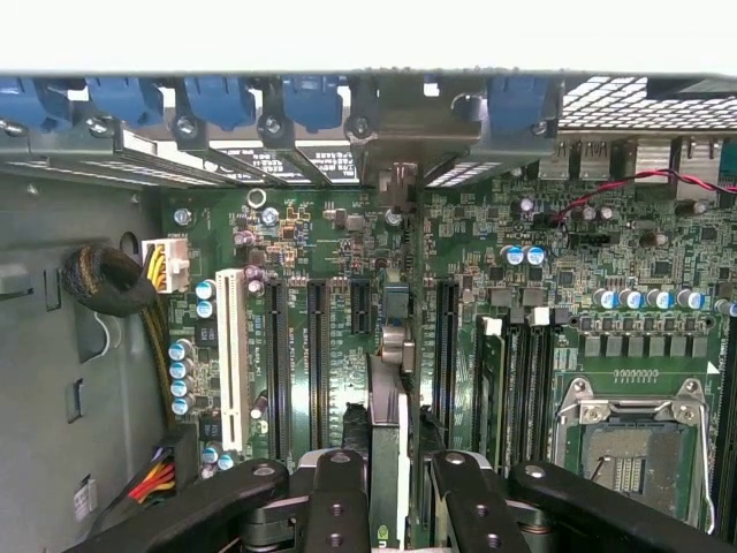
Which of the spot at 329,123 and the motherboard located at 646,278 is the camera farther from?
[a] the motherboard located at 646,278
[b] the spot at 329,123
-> a
